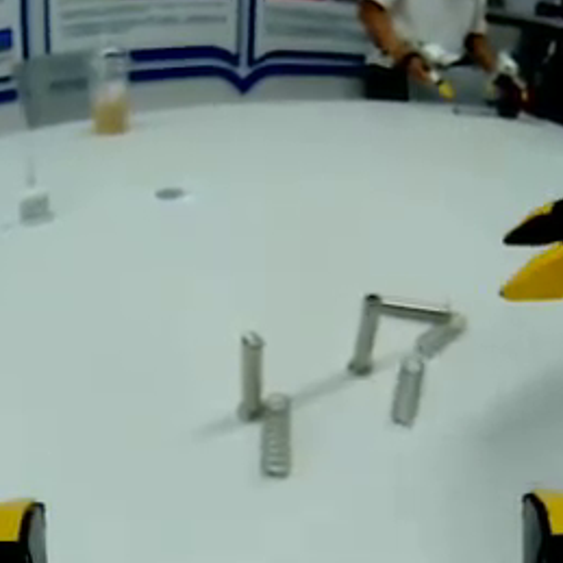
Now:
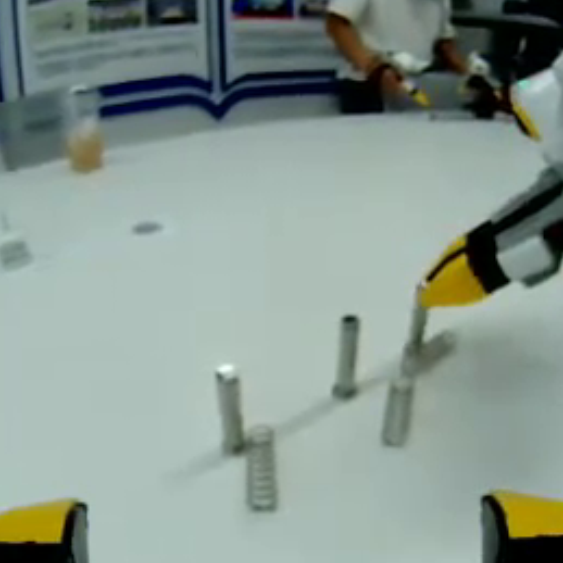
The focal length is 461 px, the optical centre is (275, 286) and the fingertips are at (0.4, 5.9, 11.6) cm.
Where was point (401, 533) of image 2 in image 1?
[406, 509]
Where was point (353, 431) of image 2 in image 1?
[364, 407]
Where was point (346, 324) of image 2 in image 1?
[368, 302]
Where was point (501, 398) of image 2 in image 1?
[509, 388]
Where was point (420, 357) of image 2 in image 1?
[433, 340]
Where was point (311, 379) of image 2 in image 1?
[328, 351]
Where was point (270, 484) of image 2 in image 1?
[284, 452]
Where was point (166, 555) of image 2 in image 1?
[176, 514]
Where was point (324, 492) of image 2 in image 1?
[336, 463]
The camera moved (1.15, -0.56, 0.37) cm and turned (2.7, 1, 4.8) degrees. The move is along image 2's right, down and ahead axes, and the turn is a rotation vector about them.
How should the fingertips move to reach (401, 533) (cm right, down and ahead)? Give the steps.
In image 1: (406, 509)
Lens distortion: too large to triangulate
Depth ≈ 20.3 cm
Right of the camera ≈ 6.3 cm
Down from the camera ≈ 12.5 cm
Offset = (right, down, depth) − fingertips = (6.3, 12.5, 20.3) − (0.4, 5.9, 11.6) = (5.9, 6.6, 8.7) cm
Would closing now pinch that exact spot? no
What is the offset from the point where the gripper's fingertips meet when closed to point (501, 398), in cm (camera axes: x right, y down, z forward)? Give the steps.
In image 1: (509, 388)
Lens distortion: too large to triangulate
Depth ≈ 28.3 cm
Right of the camera ≈ 15.5 cm
Down from the camera ≈ 7.7 cm
Offset = (right, down, depth) − fingertips = (15.5, 7.7, 28.3) − (0.4, 5.9, 11.6) = (15.1, 1.8, 16.7) cm
Would closing now pinch that exact spot? no
